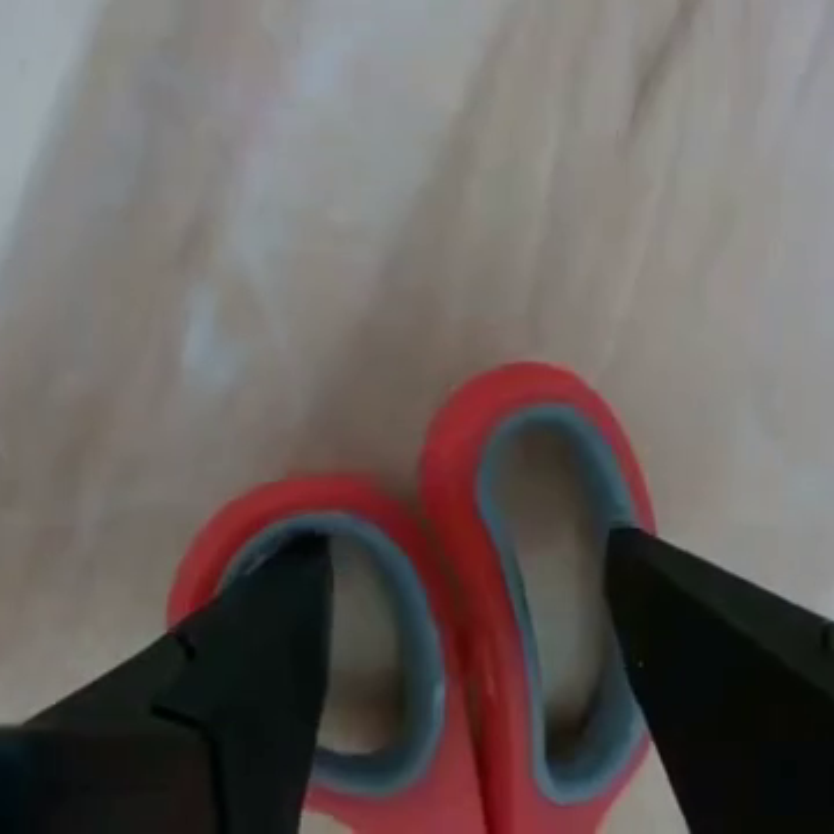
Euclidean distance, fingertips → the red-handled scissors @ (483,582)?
0.005 m
